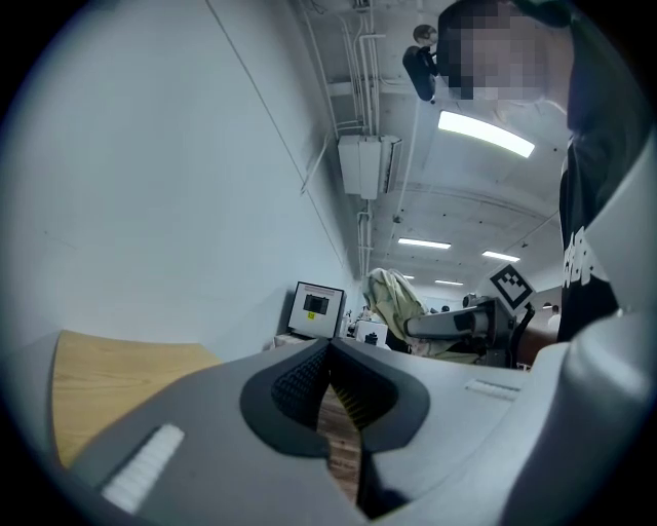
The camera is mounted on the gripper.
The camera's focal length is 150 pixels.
The camera is separated from the spot at (442, 302) by 522 centimetres.
Of the spot at (433, 189) and the spot at (428, 156), the lower depth value goes to the spot at (428, 156).
The distance from the camera to the spot at (234, 271) is 79 centimetres.
Of the spot at (252, 216) and the spot at (425, 168), the camera is farther from the spot at (425, 168).
Relative to the camera, the spot at (257, 268) sits at a depth of 98 centimetres.
